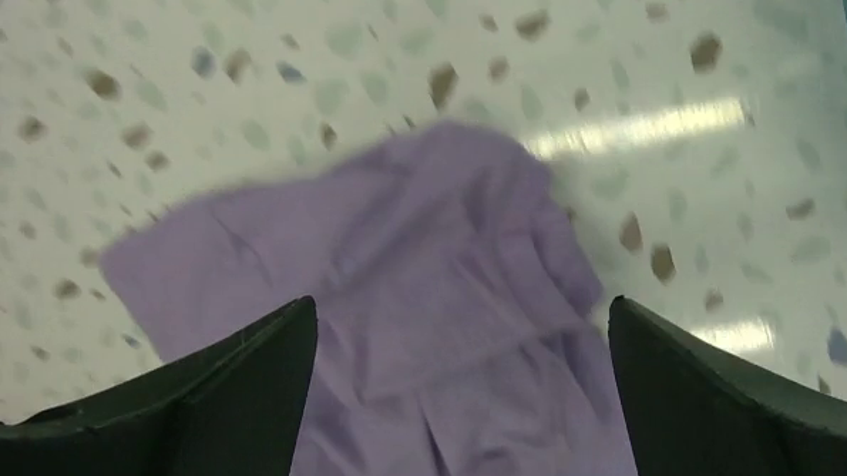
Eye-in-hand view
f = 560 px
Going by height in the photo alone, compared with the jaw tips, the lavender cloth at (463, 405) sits lower.
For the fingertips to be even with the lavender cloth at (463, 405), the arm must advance 58 millimeters.
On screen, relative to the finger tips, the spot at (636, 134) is higher.
